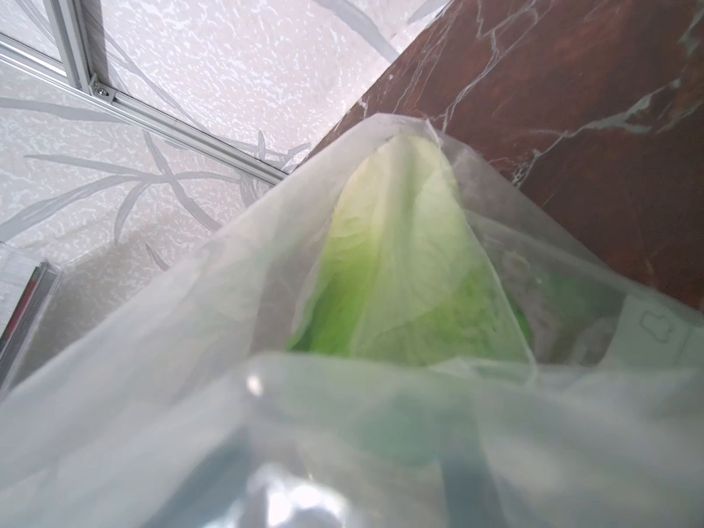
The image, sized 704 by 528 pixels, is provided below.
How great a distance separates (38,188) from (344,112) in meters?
0.536

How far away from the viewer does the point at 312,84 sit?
47.9cm

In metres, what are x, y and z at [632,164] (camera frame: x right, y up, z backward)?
(0.135, 0.044, -0.148)

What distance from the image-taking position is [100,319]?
0.507m

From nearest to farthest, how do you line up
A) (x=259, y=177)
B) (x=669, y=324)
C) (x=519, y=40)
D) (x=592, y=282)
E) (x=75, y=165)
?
(x=669, y=324)
(x=592, y=282)
(x=519, y=40)
(x=75, y=165)
(x=259, y=177)

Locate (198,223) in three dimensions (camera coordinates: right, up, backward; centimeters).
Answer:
(-32.8, 8.1, -62.0)

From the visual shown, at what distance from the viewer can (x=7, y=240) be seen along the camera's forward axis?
457mm

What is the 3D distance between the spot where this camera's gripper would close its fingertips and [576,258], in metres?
0.140

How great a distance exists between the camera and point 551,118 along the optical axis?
0.188 metres

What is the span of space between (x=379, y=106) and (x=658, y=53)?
0.275m

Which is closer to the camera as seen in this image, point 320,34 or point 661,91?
point 661,91

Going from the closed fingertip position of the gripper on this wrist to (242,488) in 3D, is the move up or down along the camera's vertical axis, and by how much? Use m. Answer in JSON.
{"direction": "down", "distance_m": 0.039}

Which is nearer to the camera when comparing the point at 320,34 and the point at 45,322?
the point at 320,34

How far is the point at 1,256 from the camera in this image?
380 millimetres

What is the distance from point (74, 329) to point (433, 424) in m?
0.621

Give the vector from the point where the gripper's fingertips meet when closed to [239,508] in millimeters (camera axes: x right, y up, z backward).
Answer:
(-44, -43, -25)

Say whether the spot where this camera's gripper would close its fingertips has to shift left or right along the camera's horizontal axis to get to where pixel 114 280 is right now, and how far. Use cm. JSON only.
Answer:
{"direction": "left", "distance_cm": 43.3}

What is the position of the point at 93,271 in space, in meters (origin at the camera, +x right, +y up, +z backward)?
(-0.461, -0.012, -0.511)

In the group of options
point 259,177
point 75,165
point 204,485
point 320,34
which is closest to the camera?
point 204,485

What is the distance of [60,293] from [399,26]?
65.0 cm

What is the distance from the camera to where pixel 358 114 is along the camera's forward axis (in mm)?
432

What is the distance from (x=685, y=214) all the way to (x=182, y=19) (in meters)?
0.558

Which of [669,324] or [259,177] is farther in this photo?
[259,177]

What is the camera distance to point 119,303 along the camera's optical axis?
52.6cm

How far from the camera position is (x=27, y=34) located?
456 mm

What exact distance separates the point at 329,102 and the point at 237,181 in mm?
294

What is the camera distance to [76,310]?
491 mm
